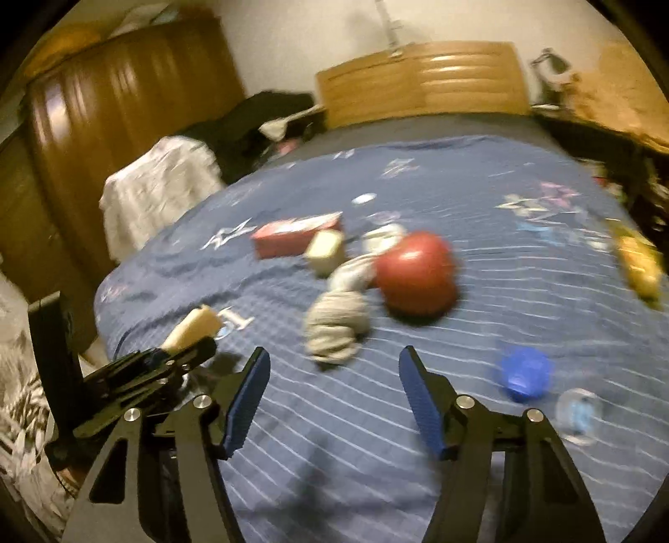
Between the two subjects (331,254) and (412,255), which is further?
(331,254)

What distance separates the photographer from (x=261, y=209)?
61.9 cm

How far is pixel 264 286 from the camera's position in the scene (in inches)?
12.70

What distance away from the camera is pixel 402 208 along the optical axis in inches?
15.59

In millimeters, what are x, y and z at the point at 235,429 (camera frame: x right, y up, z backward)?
(-31, -46, -67)

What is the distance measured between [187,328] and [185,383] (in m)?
0.064

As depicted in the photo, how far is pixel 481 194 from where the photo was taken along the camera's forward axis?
35.4cm

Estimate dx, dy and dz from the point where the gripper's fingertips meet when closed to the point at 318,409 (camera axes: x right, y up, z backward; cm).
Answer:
(-1.3, -5.4, -4.1)

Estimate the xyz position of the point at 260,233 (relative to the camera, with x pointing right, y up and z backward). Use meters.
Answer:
(-0.111, 0.076, -0.366)

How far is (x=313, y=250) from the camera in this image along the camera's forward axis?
288mm

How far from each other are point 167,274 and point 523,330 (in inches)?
24.10

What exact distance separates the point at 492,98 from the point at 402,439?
1814 mm

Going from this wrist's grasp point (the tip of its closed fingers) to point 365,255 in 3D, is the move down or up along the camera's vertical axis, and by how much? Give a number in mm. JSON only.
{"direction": "up", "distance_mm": 66}

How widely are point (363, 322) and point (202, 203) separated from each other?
1.092 m

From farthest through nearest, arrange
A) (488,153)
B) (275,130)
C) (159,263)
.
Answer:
(275,130), (159,263), (488,153)

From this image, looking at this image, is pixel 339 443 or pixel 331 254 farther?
pixel 331 254

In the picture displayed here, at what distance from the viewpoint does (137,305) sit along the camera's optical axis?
1.352 ft

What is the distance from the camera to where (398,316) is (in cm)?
22.3

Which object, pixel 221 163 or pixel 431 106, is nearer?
pixel 431 106

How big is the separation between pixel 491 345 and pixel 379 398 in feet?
0.310

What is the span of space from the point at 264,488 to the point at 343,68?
2.182m

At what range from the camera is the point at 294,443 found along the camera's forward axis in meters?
0.150

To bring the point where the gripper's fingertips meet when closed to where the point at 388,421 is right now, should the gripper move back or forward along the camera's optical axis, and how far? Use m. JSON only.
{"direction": "forward", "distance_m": 0.023}

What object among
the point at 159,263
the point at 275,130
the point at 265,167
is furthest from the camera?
the point at 275,130

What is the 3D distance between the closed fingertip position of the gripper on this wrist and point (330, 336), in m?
0.064

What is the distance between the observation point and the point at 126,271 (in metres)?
0.661

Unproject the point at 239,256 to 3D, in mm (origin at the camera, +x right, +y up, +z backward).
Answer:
(-163, 49, -419)
